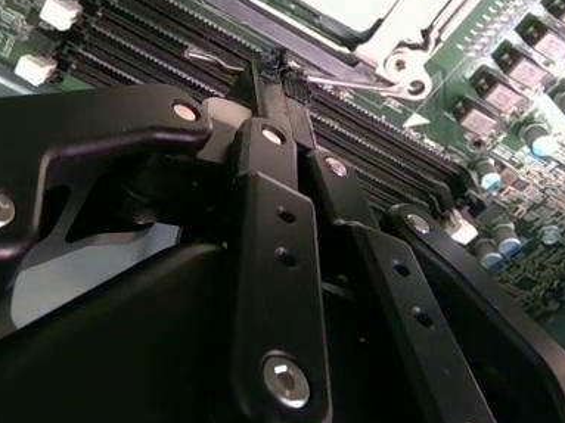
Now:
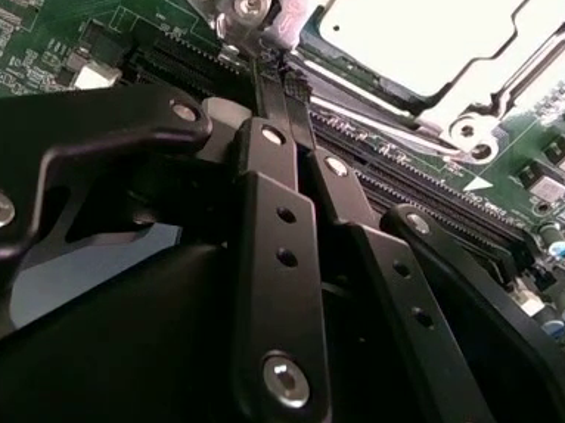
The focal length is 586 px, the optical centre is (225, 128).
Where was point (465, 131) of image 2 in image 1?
[398, 66]
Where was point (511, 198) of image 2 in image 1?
[447, 134]
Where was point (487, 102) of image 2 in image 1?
[418, 39]
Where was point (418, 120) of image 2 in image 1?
[355, 56]
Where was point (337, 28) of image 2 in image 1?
out of view
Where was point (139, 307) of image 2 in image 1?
on the gripper
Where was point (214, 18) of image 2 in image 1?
out of view
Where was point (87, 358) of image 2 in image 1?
on the gripper
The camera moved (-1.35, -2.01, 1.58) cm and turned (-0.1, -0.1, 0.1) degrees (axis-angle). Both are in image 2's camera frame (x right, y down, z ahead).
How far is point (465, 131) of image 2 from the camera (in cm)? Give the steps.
In image 1: (398, 66)
Lens distortion: small
With the camera's turn undone = (398, 66) rotated by (0.1, 0.1, -0.1) degrees = (399, 65)
Disparity in x = 399 - 465 = -66 px
Pixels from centre = 399 - 225 = 174 px
Depth = (focal length * move right - pixels from centre * move ahead) / disparity = (586 * (-1.35) - 174 * 1.58) / (-66) = (-791.1 - 274.92) / (-66) = -1066.02 / (-66) = 16.2 cm
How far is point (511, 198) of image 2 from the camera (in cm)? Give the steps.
In image 1: (447, 134)
Lens distortion: small
With the camera's turn undone = (447, 134) rotated by (0.1, 0.1, -0.1) degrees = (448, 133)
Disparity in y = 133 - 198 = -65 px
Pixels from centre = 133 - 128 = 5 px
Depth = (focal length * move down - pixels from centre * move ahead) / disparity = (586 * (-2.01) - 5 * 1.58) / (-65) = (-1177.86 - 7.9) / (-65) = -1185.76 / (-65) = 18.2 cm
